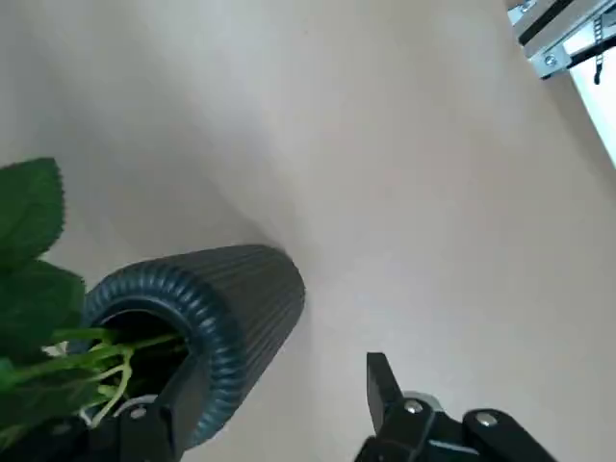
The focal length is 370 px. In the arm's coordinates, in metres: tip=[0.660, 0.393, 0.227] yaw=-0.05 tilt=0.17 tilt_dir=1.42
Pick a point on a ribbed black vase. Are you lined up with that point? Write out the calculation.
Ribbed black vase: at (232, 298)
Spot straight below the gripper: (297, 303)
Offset right in the picture ≈ -0.035 m
Offset up in the picture ≈ 0.019 m
Picture right, in the arm's axes = (cos(yaw), sin(yaw)) = (cos(-0.05), sin(-0.05)) = (0.999, -0.050)
Picture up, in the arm's axes = (-sin(yaw), cos(yaw)) = (0.050, 0.999)
Move = offset right × picture right + offset up × picture up = -0.035 × (0.999, -0.050) + 0.019 × (0.050, 0.999) = (-0.034, 0.021) m
Target = tip + move = (0.660, 0.393) + (-0.034, 0.021) = (0.626, 0.414) m
Length of the move = √((-0.034)² + 0.021²) = 0.040 m
Lined up (within 0.02 m)? 0.040 ≥ 0.02, so no
